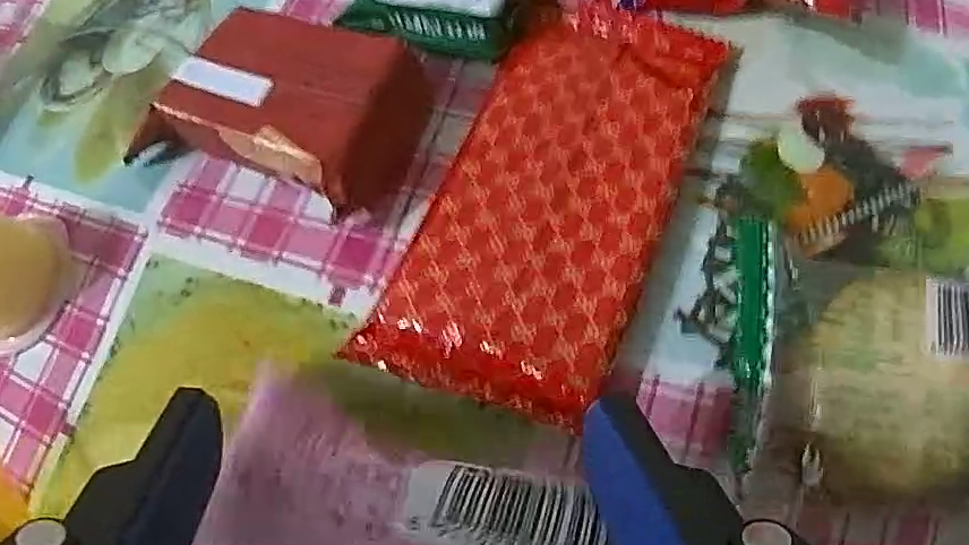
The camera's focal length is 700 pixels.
Q1. Is the red-brown box at column 293, row 109 farther from the camera or closer to it than the green-wrapped cake at column 882, row 381?
A1. Farther

Q2. From what you can see on screen, is the red-brown box at column 293, row 109 up or down from the red patterned packet at column 541, row 210?
A2. Up

Q3. Is the width of the red patterned packet at column 541, row 210 greater than 10 cm? Reply YES or NO.
A3. NO

